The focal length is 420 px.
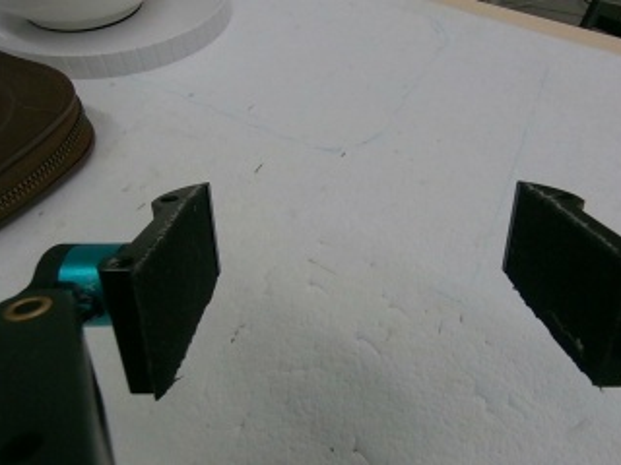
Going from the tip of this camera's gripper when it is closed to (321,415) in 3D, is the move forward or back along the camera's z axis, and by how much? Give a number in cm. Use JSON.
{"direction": "forward", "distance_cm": 2.8}

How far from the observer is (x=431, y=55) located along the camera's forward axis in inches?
11.06

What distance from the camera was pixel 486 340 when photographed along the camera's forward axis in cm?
15.6

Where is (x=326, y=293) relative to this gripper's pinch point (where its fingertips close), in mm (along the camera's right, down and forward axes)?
(-7, 18, 56)

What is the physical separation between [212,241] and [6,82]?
0.16m

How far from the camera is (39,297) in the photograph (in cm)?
7.3

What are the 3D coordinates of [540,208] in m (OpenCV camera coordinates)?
(0.053, -0.006, 0.094)

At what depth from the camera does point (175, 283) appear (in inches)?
3.54

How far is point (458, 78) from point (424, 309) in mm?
170

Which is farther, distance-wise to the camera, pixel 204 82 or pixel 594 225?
pixel 204 82

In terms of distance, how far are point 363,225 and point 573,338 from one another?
0.370 ft

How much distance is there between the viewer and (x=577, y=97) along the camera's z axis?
253 millimetres

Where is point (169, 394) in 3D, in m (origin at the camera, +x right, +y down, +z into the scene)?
(-0.047, 0.055, 0.144)

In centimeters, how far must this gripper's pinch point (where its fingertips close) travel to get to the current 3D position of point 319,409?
6.1

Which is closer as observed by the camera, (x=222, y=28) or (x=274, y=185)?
(x=274, y=185)

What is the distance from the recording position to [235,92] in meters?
0.25

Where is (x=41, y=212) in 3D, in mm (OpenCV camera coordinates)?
(-121, -9, 194)

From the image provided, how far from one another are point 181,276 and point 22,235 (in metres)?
0.13

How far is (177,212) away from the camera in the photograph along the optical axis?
9.4 cm

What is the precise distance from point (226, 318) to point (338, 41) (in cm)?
21.5

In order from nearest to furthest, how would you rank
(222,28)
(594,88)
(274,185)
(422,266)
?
(422,266) < (274,185) < (594,88) < (222,28)

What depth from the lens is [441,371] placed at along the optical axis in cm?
14.9

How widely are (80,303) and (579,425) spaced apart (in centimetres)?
15.4

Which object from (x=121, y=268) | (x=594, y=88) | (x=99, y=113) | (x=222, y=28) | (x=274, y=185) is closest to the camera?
(x=121, y=268)

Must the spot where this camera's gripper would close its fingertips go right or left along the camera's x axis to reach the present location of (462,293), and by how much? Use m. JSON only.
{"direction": "right", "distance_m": 0.048}

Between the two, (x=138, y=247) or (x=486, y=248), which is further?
(x=486, y=248)

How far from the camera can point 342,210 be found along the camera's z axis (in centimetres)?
19.5
